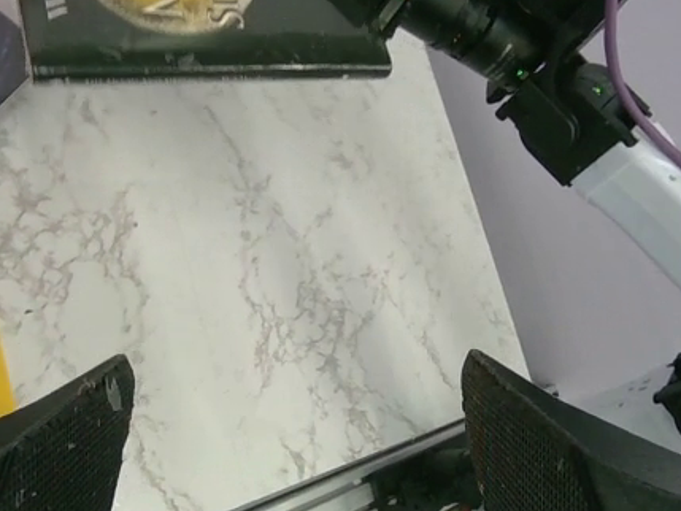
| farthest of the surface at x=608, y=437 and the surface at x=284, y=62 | The surface at x=284, y=62 |
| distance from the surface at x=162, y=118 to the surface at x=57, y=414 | 63.6 centimetres |
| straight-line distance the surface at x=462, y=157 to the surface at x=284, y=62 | 71.2 centimetres |
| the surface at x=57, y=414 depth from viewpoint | 10.2 centimetres |
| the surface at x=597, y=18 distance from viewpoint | 41.5 centimetres |
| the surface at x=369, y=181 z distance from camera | 86.6 centimetres |
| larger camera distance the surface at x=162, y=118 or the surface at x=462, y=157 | The surface at x=462, y=157 |
